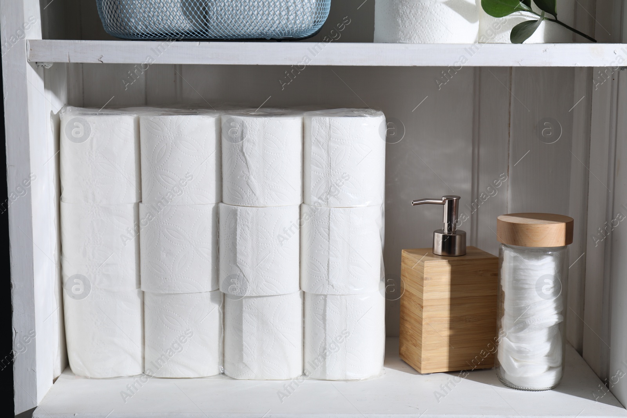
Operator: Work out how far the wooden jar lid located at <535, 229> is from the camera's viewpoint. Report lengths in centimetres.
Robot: 84.4 centimetres
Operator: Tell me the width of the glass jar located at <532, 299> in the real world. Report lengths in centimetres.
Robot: 6.7 centimetres
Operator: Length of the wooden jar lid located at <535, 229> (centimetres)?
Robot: 7.3 centimetres
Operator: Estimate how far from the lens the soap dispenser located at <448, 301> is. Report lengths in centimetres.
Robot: 89.8 centimetres
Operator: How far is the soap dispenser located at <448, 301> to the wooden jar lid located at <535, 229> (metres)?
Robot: 0.119 metres
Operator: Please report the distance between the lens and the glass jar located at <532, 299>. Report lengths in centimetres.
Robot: 86.0 centimetres
